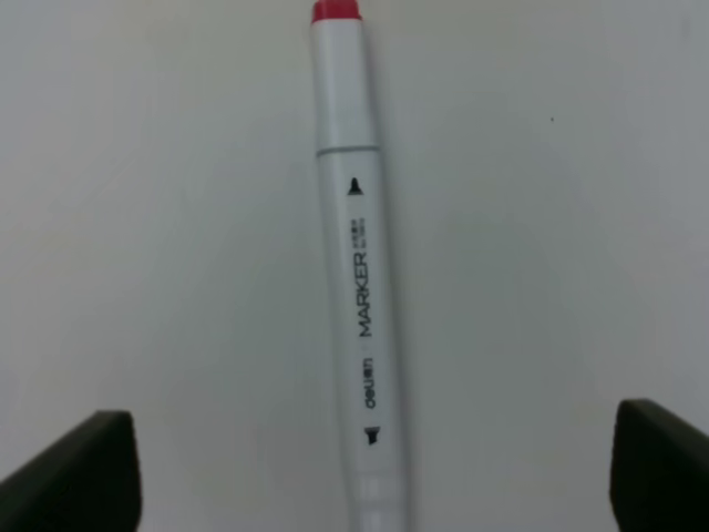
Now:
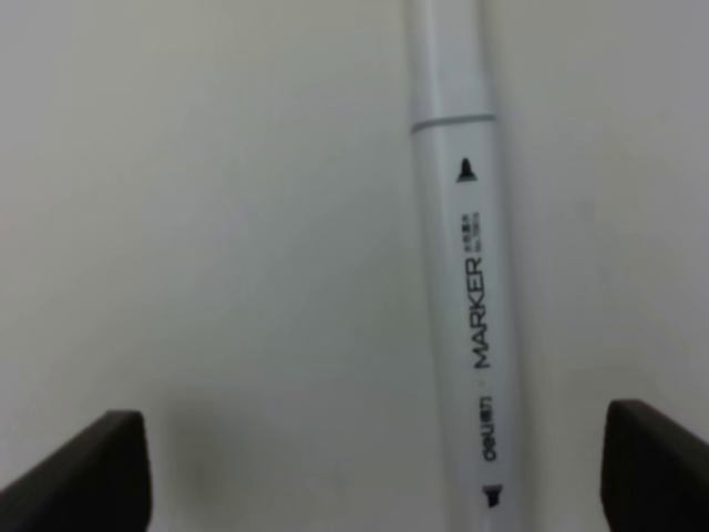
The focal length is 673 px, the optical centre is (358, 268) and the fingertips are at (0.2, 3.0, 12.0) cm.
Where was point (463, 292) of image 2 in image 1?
[352, 278]
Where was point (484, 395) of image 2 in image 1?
[367, 357]
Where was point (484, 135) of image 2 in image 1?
[370, 161]
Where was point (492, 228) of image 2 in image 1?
[374, 231]
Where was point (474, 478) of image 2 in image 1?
[358, 421]
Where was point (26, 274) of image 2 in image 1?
out of view
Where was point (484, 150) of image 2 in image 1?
[369, 172]
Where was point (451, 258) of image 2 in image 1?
[343, 253]
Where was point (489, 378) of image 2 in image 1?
[370, 344]
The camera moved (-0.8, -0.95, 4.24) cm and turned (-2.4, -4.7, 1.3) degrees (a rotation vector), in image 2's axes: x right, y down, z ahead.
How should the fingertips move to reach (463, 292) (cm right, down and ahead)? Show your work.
Same point in image 1: (352, 278)
Lens distortion: small
With the camera's turn undone = (352, 278) rotated by (2.4, 4.7, -1.3) degrees = (407, 249)
Disparity in x = 407 - 463 = -56 px
Pixels from centre = 407 - 358 = 49 px
Depth = (focal length * move right - pixels from centre * move ahead) / disparity = (673 * (-0.8) - 49 * 4.24) / (-56) = (-538.4 - 207.76) / (-56) = -746.16 / (-56) = 13.3 cm
Right of the camera = (x - centre x) * depth / focal length = (463 - 358) * 13.3 / 673 = 2.1 cm
Down from the camera = (y - centre y) * depth / focal length = (292 - 268) * 13.3 / 673 = 0.5 cm
Offset = (right, down, depth) - fingertips = (2.1, 0.5, 13.3) - (0.2, 3.0, 12.0) = (1.9, -2.5, 1.3) cm
Between the fingers? no
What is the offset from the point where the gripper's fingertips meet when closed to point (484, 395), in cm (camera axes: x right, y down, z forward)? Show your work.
Same point in image 1: (367, 357)
Lens distortion: small
With the camera's turn undone = (367, 357) rotated by (2.4, 4.7, -1.3) degrees = (424, 328)
Disparity in y = 328 - 395 = -67 px
Pixels from centre = 328 - 268 = 60 px
Depth = (focal length * move down - pixels from centre * move ahead) / disparity = (673 * (-0.95) - 60 * 4.24) / (-67) = (-639.35 - 254.4) / (-67) = -893.75 / (-67) = 13.3 cm
Right of the camera = (x - centre x) * depth / focal length = (484 - 358) * 13.3 / 673 = 2.5 cm
Down from the camera = (y - centre y) * depth / focal length = (395 - 268) * 13.3 / 673 = 2.5 cm
Offset = (right, down, depth) - fingertips = (2.5, 2.5, 13.3) - (0.2, 3.0, 12.0) = (2.3, -0.5, 1.3) cm
Between the fingers? maybe
